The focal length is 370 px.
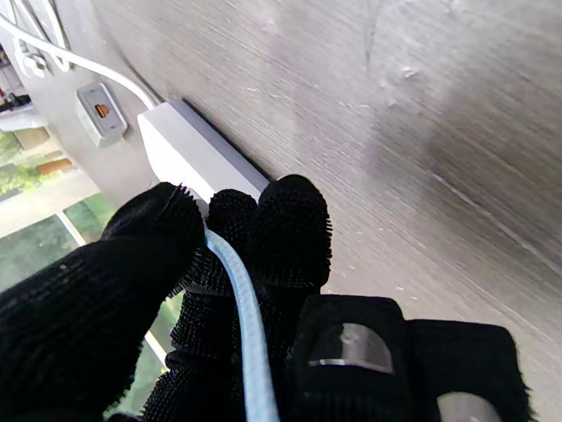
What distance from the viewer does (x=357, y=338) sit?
6.5 centimetres

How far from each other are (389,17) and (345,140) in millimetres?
42

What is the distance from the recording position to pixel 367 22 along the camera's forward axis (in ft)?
0.343

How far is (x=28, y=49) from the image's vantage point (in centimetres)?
50.4

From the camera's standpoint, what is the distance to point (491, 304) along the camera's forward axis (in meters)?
0.118

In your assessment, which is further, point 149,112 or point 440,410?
point 149,112

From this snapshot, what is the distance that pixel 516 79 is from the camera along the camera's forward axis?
0.274ft

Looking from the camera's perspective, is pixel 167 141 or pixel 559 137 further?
pixel 167 141

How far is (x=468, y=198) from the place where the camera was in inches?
4.19

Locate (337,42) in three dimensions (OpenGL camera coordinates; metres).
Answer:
(0.017, 0.050, -0.114)

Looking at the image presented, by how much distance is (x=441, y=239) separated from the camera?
0.397 feet

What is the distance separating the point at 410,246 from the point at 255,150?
0.290 ft

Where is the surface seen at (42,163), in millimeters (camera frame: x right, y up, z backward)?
(-569, 114, -862)

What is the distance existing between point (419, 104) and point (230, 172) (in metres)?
0.102

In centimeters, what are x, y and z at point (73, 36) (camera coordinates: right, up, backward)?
(-18.8, 15.7, -33.6)

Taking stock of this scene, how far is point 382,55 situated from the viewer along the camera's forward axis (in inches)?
4.15

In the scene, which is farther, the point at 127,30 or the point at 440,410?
the point at 127,30

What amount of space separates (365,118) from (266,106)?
2.06 inches

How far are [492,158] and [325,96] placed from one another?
0.057 m

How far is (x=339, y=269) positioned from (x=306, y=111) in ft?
0.253

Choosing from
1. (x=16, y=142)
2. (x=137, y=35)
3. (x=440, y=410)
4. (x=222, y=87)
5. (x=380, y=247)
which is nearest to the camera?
(x=440, y=410)

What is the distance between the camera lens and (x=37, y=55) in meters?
0.496

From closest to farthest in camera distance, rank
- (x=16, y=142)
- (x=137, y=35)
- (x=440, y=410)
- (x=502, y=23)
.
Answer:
(x=440, y=410)
(x=502, y=23)
(x=137, y=35)
(x=16, y=142)
